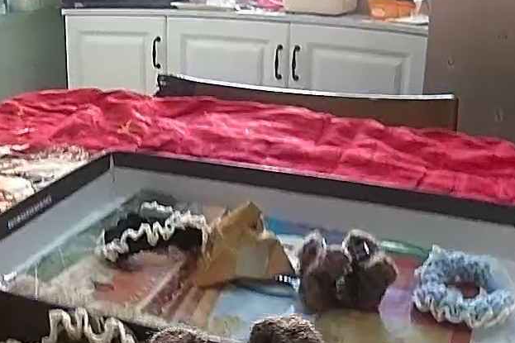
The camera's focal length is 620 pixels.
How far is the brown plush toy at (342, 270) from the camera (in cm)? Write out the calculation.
Real size ≈ 5.2 cm
Endpoints: (299, 272), (395, 269)
Size in the image = √((395 − 299)² + (272 − 269)²) = 96 px
Distance = focal length × real size ÷ size in the image = 620 × 5.2 ÷ 96 = 33.6 cm
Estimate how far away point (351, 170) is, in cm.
55.8
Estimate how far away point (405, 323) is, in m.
0.32
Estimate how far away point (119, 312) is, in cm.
33.0
